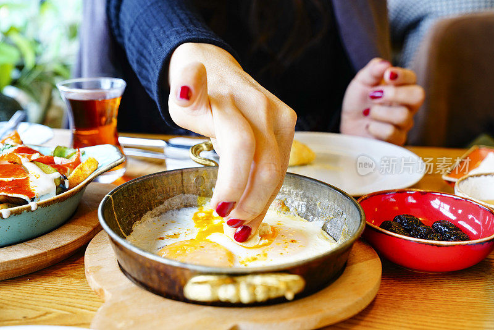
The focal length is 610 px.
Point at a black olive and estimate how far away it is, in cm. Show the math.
Position in the image: (449, 231)
Endpoints: (432, 224), (468, 240)
Size in the image = sqrt((468 - 432)**2 + (240 - 224)**2) = 39 px
Real size ~ 2.8 cm
Distance = focal length * real size / size in the image = 610 * 2.8 / 39 = 43.8 cm
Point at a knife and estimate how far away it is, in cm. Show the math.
Position in the image: (167, 148)
Endpoints: (118, 141), (215, 152)
Size in the image = sqrt((215 - 118)**2 + (152 - 141)**2) = 98 px
Real size ~ 9.6 cm
Distance = focal length * real size / size in the image = 610 * 9.6 / 98 = 59.8 cm
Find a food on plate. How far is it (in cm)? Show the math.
Position in the image: (217, 242)
Endpoints: (130, 235), (336, 244)
Size in the image = sqrt((336 - 130)**2 + (244 - 235)**2) = 206 px
Real size ~ 14.4 cm
Distance = focal length * real size / size in the image = 610 * 14.4 / 206 = 42.6 cm
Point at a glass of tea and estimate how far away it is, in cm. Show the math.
Position in the image: (94, 114)
Endpoints: (85, 78), (111, 181)
Size in the image = sqrt((111 - 85)**2 + (181 - 78)**2) = 106 px
Real size ~ 9.6 cm
Distance = focal length * real size / size in the image = 610 * 9.6 / 106 = 55.2 cm
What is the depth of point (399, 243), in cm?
40.8
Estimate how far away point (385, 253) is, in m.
0.420
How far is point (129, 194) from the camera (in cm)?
43.9
